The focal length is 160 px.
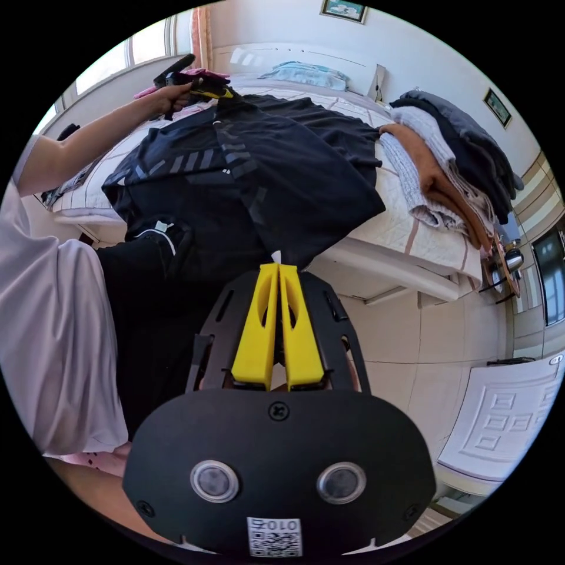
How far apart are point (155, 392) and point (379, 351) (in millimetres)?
1095

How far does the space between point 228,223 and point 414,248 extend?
414 millimetres

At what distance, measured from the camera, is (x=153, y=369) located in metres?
0.191

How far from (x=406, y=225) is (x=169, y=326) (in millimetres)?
524

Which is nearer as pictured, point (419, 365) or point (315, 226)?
point (315, 226)

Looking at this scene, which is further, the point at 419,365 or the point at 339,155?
the point at 419,365

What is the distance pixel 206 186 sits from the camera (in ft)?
0.960

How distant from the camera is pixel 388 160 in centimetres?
32.7

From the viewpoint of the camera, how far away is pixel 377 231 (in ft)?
0.999

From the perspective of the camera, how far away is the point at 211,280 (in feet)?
0.848

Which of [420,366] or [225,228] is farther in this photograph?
[420,366]

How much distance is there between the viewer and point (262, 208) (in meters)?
0.287

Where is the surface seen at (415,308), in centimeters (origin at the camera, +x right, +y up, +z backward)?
(98.4, -15.4, -96.9)

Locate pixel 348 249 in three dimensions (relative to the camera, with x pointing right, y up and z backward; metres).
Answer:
(0.160, 0.094, -0.375)

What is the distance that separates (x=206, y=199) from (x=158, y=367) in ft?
1.087

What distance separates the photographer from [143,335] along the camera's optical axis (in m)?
0.226

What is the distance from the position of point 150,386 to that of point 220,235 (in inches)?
11.34

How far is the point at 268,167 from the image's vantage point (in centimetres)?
27.2

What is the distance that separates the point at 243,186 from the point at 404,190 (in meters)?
0.357

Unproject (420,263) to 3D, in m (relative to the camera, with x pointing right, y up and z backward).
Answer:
(0.391, 0.069, -0.365)

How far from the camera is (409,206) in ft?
0.870
